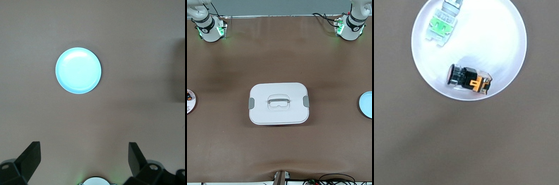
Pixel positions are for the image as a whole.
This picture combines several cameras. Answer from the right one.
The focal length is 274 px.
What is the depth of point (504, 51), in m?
0.454
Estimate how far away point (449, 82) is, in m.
0.432
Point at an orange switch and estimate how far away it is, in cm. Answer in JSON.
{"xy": [469, 78], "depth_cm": 43.1}
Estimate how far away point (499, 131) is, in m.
0.488
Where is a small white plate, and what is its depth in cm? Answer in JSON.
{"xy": [494, 29], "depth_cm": 44.5}
